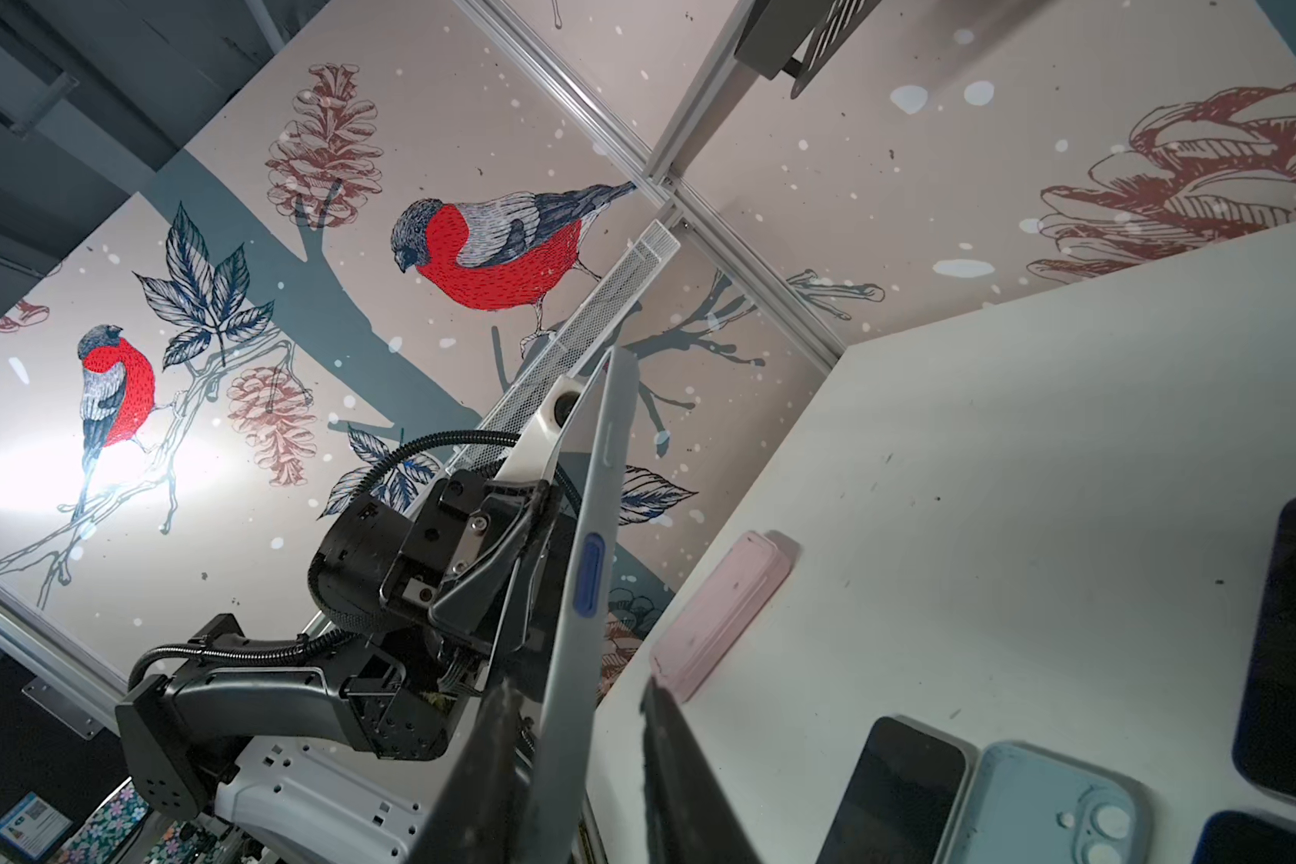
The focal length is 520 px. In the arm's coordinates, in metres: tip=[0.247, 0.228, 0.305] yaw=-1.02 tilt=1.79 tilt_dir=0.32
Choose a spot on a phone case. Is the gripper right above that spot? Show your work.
Phone case: pixel (1053, 826)
Where the gripper would land: (587, 719)
Offset right in the picture ≈ 0.046 m
Offset up in the picture ≈ 0.155 m, after correcting for the viewing angle (in raw pixels, the point is below the landing spot)
Picture right, in the arm's axes = (cos(yaw), sin(yaw)) = (cos(-1.02), sin(-1.02)) = (0.523, -0.852)
Picture up, in the arm's axes = (-sin(yaw), cos(yaw)) = (0.852, 0.523)
Move = offset right × picture right + offset up × picture up = 0.046 × (0.523, -0.852) + 0.155 × (0.852, 0.523) = (0.156, 0.042) m
Goal = tip + move = (0.247, 0.228) + (0.156, 0.042) = (0.403, 0.270) m
Length of the move = √(0.156² + 0.042²) = 0.162 m
Lined up (within 0.02 m)? 0.162 ≥ 0.02, so no
